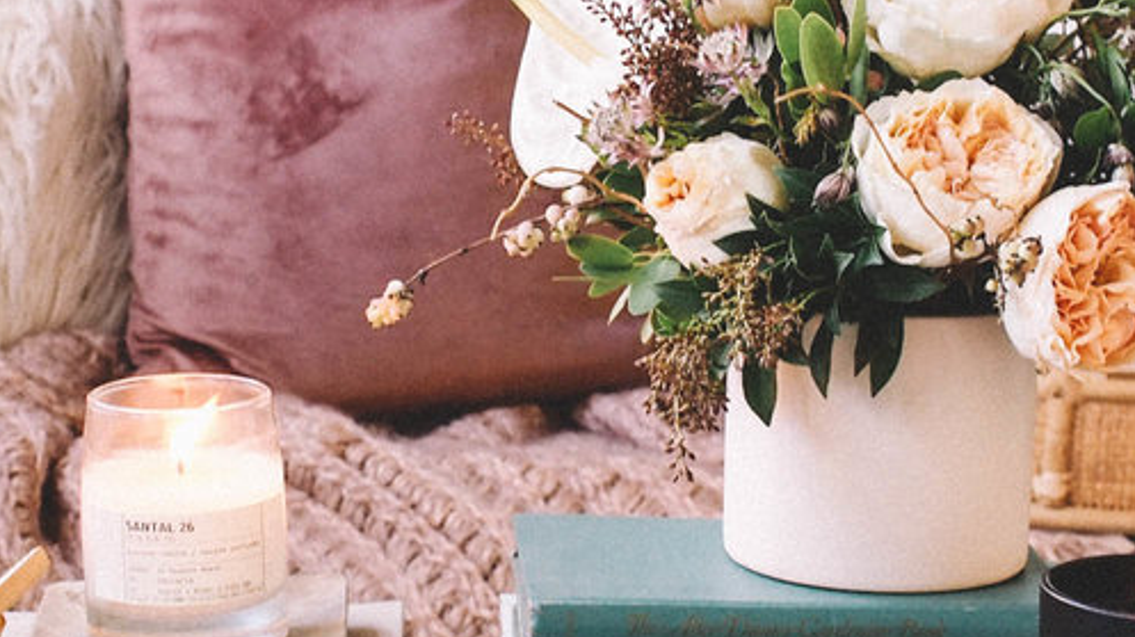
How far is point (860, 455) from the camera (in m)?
0.84
